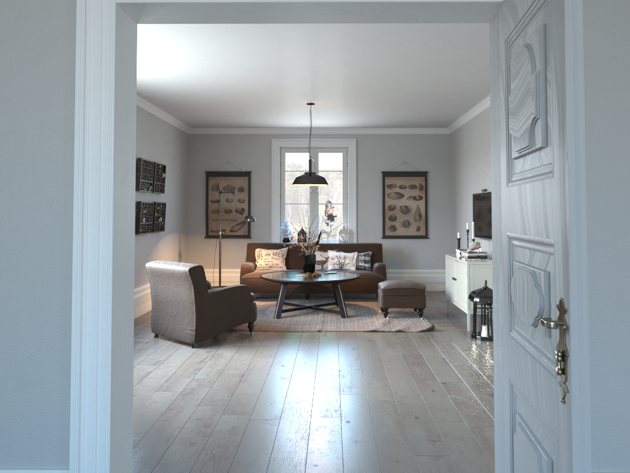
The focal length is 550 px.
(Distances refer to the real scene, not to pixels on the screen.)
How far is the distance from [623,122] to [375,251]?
665 centimetres

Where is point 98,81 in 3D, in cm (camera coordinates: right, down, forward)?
(-79, -55, 200)

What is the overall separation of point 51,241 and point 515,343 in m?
1.71

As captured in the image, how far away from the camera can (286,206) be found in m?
9.28

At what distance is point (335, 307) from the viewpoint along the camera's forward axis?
7539 millimetres

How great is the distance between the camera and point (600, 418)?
1.99 metres

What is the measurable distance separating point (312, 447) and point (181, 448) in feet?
2.41

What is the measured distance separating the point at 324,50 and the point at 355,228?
470cm

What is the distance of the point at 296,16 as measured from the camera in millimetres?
2122

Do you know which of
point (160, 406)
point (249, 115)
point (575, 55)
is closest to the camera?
point (575, 55)

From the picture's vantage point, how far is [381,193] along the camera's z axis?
9.17 metres

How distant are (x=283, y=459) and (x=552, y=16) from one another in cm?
247

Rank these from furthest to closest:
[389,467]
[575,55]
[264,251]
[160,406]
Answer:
[264,251], [160,406], [389,467], [575,55]

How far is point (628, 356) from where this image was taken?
1982 mm

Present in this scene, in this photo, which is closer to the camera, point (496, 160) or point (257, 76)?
point (496, 160)

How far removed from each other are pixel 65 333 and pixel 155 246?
578 centimetres

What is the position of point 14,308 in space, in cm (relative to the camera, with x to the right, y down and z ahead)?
(-112, 28, 204)

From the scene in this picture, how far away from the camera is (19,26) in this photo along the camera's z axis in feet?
6.64

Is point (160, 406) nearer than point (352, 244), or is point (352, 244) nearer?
point (160, 406)

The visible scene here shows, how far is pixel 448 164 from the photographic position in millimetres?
9131

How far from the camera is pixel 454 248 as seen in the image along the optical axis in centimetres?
890

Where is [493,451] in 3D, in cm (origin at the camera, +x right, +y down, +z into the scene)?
(98, 120, 300)

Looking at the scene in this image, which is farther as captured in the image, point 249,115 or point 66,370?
point 249,115
